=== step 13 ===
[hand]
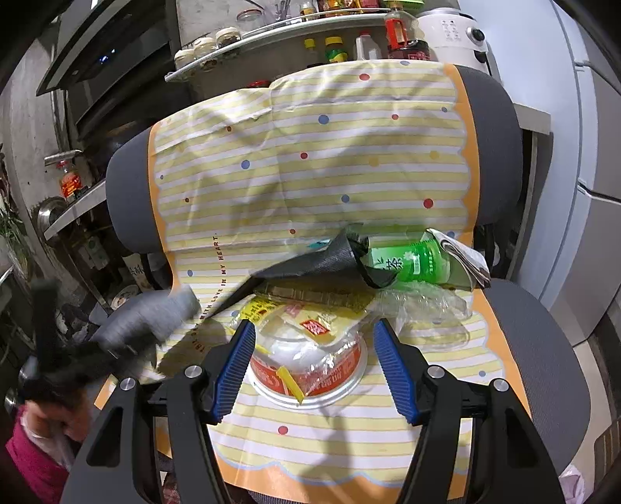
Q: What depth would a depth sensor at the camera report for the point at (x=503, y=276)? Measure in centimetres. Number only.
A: 51.3
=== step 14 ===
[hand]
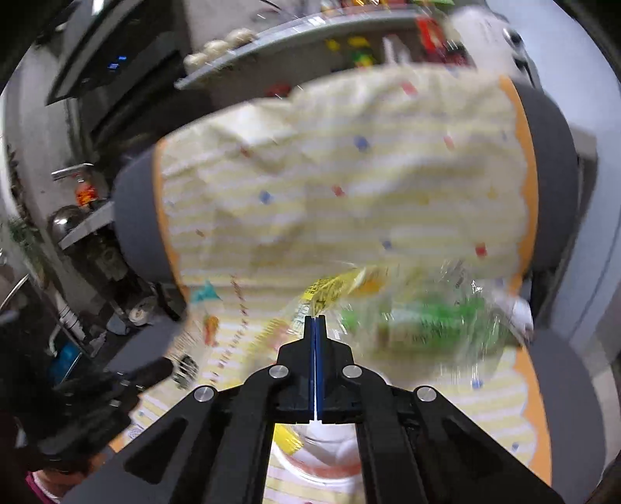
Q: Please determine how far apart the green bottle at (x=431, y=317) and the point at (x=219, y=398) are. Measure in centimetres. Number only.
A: 25.3
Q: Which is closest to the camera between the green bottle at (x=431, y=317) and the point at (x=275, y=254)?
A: green bottle at (x=431, y=317)
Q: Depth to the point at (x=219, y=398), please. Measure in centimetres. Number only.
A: 6.5
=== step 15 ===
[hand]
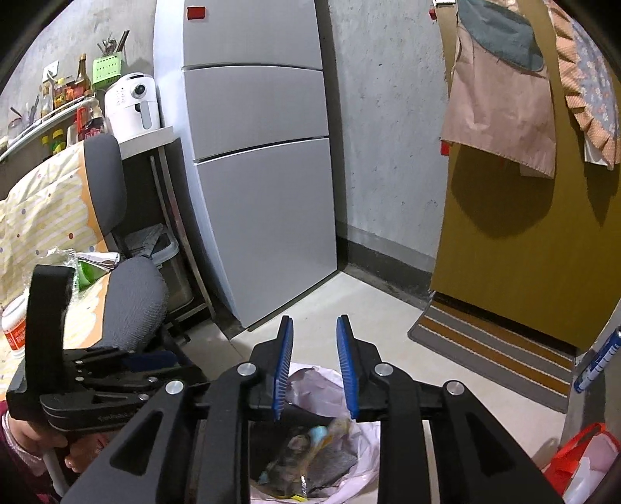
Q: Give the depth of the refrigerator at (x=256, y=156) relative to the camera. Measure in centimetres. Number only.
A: 62.7
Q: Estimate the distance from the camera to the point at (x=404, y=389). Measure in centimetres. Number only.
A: 6.6
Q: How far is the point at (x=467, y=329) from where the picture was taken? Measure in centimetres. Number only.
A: 71.1
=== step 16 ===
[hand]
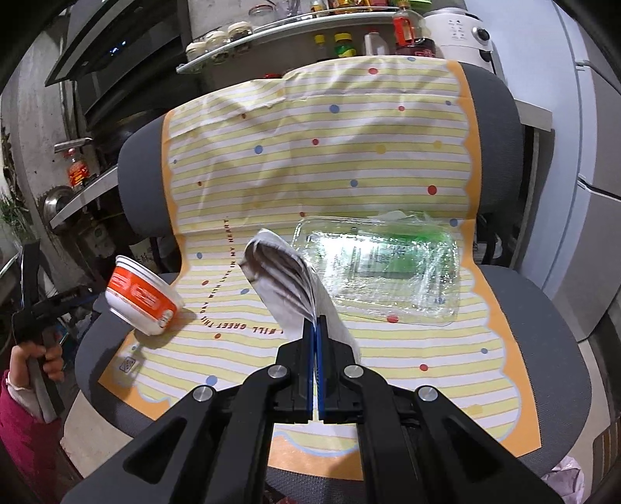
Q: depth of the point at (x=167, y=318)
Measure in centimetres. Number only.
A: 29.8
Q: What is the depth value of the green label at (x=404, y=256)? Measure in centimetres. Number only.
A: 32.1
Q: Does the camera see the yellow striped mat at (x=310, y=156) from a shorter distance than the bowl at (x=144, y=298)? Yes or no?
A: no
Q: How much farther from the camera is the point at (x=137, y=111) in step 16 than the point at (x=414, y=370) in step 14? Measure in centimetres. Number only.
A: 42.3
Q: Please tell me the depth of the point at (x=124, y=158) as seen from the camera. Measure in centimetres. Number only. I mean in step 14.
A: 57.0
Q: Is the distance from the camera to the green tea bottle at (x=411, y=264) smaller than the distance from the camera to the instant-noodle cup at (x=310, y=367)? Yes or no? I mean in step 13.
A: no
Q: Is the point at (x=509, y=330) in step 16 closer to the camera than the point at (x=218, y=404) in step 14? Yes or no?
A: no
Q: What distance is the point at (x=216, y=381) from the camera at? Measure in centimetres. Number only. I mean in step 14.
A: 30.1
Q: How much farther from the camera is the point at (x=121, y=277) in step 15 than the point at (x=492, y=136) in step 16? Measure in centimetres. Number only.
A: 9.7
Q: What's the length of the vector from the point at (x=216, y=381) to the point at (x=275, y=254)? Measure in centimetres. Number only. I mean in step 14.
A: 20.8
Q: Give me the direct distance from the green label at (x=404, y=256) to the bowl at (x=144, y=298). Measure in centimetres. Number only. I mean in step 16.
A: 36.9
